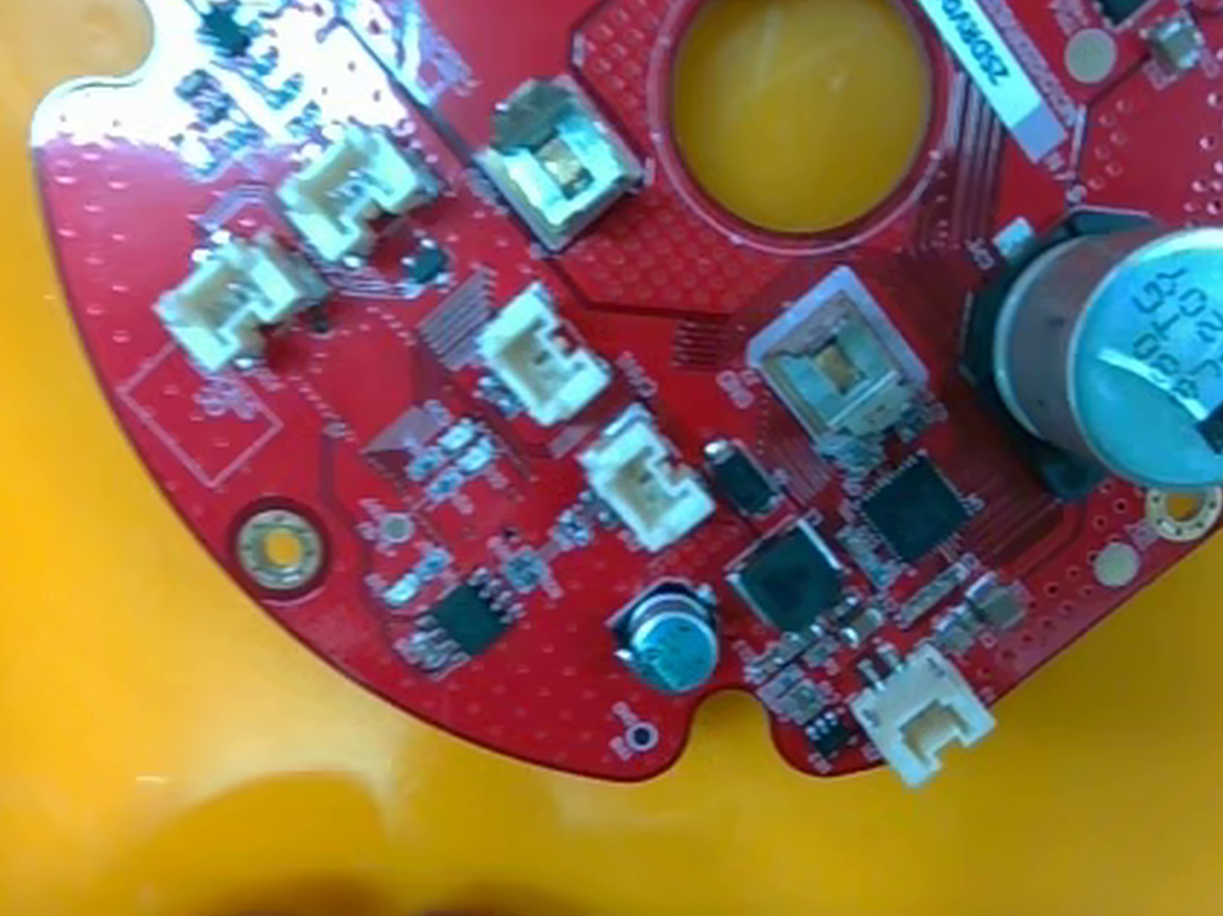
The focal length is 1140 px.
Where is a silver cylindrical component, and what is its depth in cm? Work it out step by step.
Location: (1149, 357)
Endpoints: (1160, 230), (1160, 485)
Size in pixels = 485 - 230 = 255 px
Actual size ~ 1.5 cm
Depth = focal length * actual size / size in pixels = 1140 * 1.5 / 255 = 6.7 cm
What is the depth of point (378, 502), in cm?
8.5
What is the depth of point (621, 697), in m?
0.090
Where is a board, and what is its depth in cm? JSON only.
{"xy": [372, 473], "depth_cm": 8.4}
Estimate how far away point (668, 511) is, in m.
0.080
